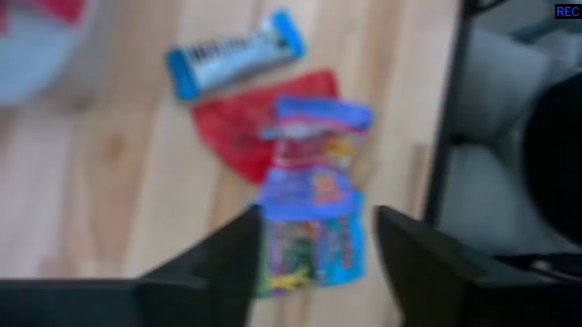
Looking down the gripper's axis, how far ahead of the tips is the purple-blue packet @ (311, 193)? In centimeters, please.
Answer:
9.8
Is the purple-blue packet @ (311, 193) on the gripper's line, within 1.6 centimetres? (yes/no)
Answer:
no
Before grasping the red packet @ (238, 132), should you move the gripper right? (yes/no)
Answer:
no
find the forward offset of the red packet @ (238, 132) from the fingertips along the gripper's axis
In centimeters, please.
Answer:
10.0
